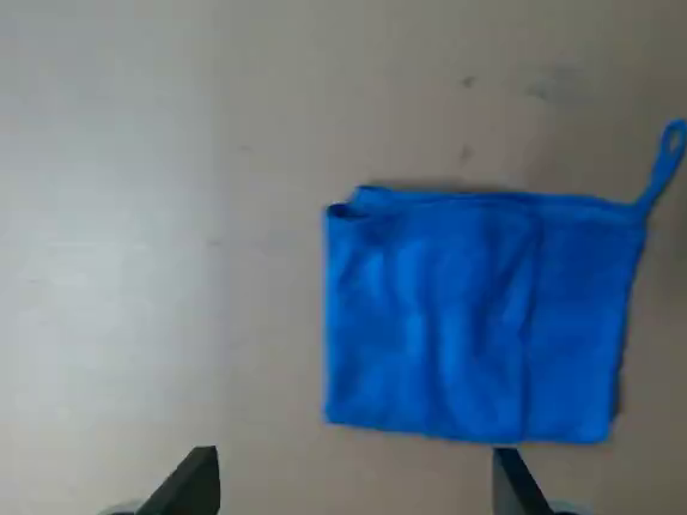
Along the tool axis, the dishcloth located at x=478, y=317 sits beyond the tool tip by 10 cm.
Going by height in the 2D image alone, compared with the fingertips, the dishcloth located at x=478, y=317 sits higher.
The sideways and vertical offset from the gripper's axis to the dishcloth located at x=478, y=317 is 6 cm to the right and 3 cm up.
